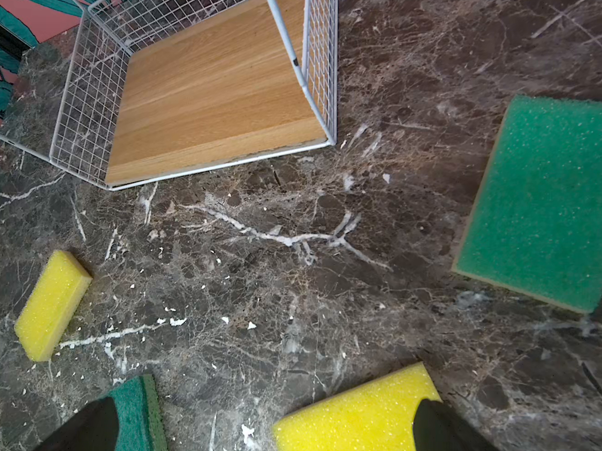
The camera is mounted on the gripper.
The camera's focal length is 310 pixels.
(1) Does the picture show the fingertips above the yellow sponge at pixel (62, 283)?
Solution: no
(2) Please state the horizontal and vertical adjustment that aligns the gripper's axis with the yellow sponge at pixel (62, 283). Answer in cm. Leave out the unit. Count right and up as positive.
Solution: (-24.3, -12.7)
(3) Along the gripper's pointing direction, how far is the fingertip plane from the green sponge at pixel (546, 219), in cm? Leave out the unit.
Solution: 10.7
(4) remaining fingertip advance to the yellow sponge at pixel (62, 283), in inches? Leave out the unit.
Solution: 10.3
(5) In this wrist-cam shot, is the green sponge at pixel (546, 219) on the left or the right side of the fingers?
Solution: right
